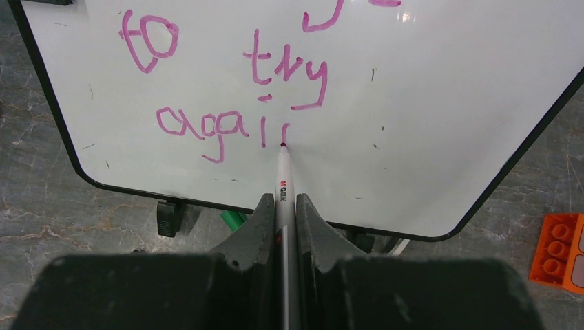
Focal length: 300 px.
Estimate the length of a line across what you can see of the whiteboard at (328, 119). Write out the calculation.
Physical size: about 29.0 cm
Endpoints: (56, 119), (541, 119)
Size in pixels = 541 - 56 = 485 px
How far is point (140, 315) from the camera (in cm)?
3.0
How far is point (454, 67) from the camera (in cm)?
14.8
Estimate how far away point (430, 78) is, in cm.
15.3
